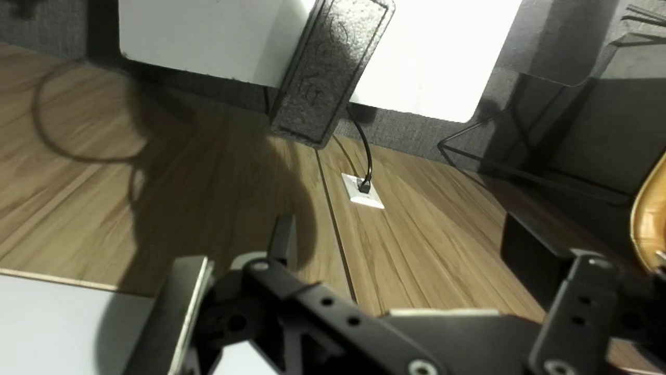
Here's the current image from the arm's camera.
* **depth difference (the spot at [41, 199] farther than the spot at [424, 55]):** 22.5 centimetres
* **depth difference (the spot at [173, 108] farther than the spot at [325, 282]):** 47.0 centimetres
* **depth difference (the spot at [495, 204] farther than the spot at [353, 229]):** 40.1 centimetres
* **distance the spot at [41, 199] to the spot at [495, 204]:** 106.6 centimetres
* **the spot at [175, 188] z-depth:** 67.0 centimetres
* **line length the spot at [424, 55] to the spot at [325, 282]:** 35.6 centimetres
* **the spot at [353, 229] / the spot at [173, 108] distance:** 62.9 centimetres
